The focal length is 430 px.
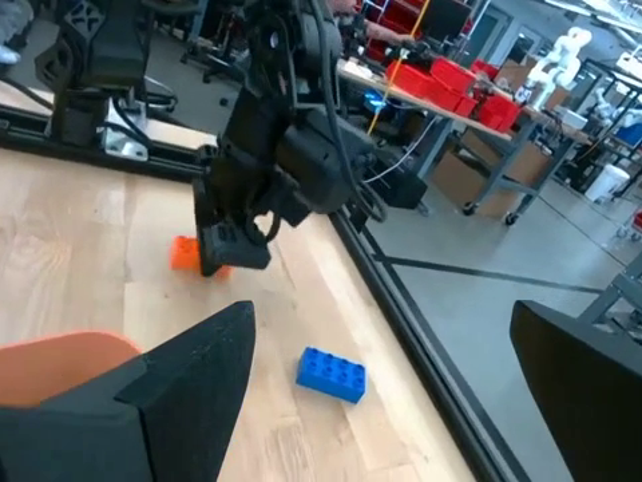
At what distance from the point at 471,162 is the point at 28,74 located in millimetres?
3077

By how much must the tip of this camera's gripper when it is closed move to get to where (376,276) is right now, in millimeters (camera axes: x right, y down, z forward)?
(60, 29, 472)

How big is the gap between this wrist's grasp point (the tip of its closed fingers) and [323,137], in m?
0.268

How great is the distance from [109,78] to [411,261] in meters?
2.208

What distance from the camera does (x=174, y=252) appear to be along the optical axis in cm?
46.6

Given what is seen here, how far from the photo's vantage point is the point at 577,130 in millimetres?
3391

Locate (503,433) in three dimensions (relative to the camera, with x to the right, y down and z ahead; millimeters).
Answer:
(732, 770, 1680)

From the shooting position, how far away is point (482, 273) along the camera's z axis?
9.147 ft

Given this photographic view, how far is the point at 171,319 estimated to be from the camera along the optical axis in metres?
0.405

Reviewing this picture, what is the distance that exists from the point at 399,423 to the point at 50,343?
30.3cm

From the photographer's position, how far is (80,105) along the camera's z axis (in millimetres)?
514

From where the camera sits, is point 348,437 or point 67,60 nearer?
point 348,437

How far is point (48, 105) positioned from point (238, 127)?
1.218 ft

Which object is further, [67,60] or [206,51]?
[206,51]

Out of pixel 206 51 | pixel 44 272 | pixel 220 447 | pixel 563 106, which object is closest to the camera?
pixel 220 447

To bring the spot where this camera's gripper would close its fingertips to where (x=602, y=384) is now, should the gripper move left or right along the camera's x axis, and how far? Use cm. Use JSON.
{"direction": "right", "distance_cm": 3.3}

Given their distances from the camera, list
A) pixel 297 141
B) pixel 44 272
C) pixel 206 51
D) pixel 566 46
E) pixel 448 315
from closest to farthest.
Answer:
pixel 297 141 → pixel 44 272 → pixel 448 315 → pixel 566 46 → pixel 206 51

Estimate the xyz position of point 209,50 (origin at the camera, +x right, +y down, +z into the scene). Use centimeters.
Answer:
(-91.2, -156.2, 357.2)

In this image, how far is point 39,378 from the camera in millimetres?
263

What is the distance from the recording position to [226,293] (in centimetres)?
46.2

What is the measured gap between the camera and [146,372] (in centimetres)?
6.8

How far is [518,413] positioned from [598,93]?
14.666 feet

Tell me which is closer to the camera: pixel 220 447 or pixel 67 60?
pixel 220 447

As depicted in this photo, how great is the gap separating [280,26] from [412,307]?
1948 mm

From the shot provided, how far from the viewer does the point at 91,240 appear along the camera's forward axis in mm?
447

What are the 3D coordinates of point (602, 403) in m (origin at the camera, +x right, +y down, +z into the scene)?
(0.049, 0.028, 0.072)

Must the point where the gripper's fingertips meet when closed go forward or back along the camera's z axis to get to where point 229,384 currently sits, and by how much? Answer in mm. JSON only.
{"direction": "back", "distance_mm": 21}
